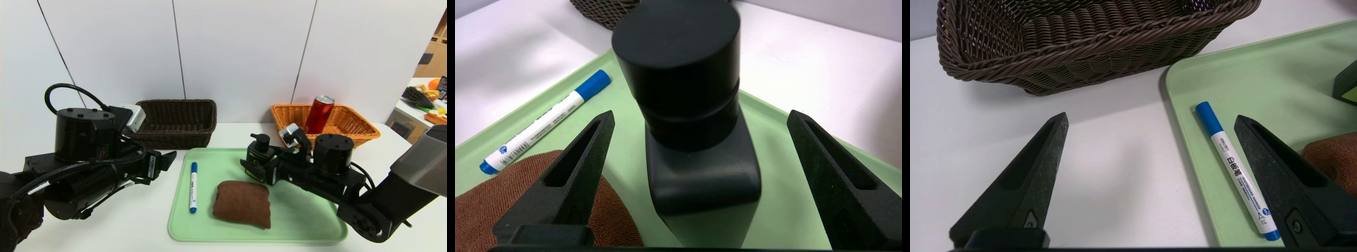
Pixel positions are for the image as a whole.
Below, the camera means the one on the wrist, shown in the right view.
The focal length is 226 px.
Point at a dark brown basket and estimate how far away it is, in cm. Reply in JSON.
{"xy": [1084, 42], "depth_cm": 19.1}
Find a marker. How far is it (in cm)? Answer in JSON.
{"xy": [1234, 168], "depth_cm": 21.8}
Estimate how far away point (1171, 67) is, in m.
0.27
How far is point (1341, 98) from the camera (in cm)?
24.9
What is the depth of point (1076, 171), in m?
0.25
